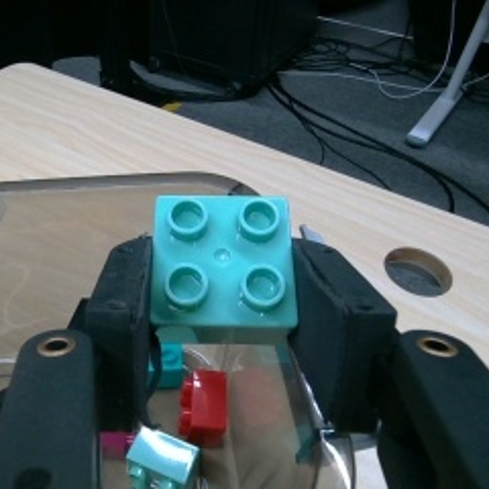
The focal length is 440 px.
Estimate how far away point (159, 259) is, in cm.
10.1
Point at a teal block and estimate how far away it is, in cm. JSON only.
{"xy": [223, 300], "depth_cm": 9.5}
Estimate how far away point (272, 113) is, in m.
1.71
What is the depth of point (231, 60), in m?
1.72
